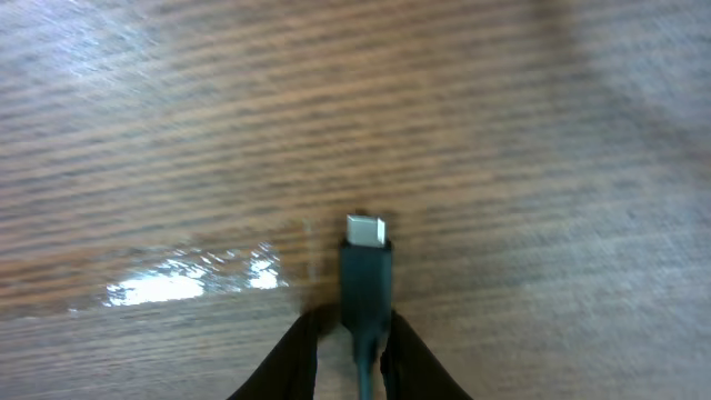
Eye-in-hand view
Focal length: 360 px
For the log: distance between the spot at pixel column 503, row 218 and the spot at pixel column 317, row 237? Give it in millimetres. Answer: 43mm
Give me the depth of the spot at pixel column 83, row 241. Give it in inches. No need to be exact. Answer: 3in
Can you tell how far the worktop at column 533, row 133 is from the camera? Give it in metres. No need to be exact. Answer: 0.07m
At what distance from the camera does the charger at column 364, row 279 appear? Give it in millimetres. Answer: 85mm
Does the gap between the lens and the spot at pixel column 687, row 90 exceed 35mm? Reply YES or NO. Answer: YES
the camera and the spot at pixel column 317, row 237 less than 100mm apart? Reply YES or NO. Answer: YES
